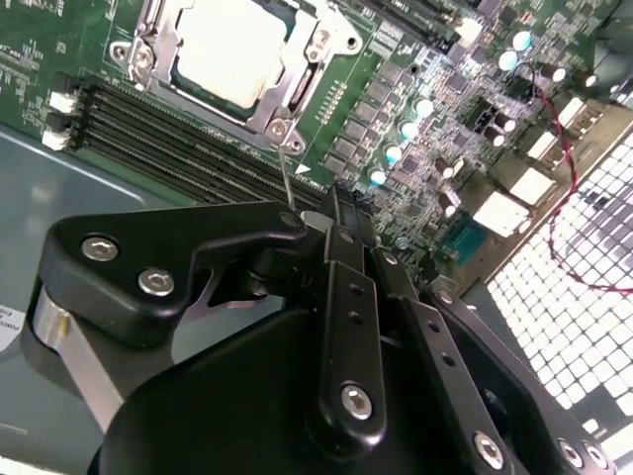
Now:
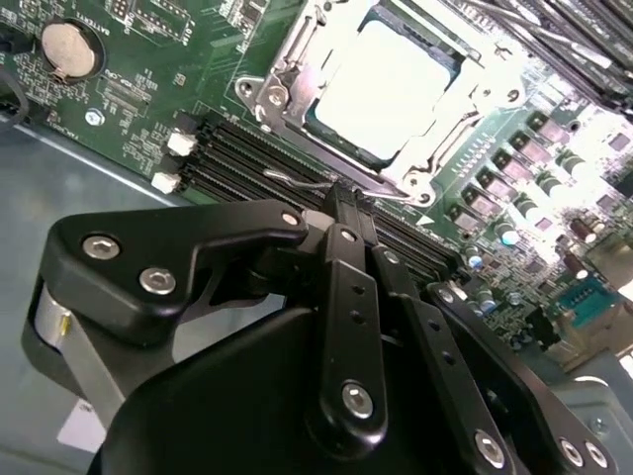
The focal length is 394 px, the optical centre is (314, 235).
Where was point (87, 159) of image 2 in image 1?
out of view
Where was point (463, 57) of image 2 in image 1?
[295, 9]
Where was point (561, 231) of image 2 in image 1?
[428, 171]
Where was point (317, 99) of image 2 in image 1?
[178, 56]
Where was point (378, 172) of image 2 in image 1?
[246, 122]
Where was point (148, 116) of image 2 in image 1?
[39, 83]
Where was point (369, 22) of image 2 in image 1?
out of view
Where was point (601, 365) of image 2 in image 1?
[474, 294]
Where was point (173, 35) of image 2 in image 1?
[48, 7]
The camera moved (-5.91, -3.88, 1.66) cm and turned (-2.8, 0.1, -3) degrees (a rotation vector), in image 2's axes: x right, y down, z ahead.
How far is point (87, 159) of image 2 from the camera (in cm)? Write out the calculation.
Match in image 1: out of view, so can't triangulate
Depth ≈ 17.7 cm
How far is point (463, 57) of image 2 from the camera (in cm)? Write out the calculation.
Match in image 1: (295, 9)
Lens distortion: small
With the camera's turn undone = (295, 9) rotated by (2.8, -0.1, 3) degrees = (306, -18)
Disparity in x = 306 - 463 = -157 px
Pixels from centre = 306 - 314 = -8 px
Depth = (focal length · move right - pixels from centre · move ahead) / disparity = (394 · (-5.91) - (-8) · 1.66) / (-157) = (-2328.54 - (-13.28)) / (-157) = -2315.26 / (-157) = 14.7 cm
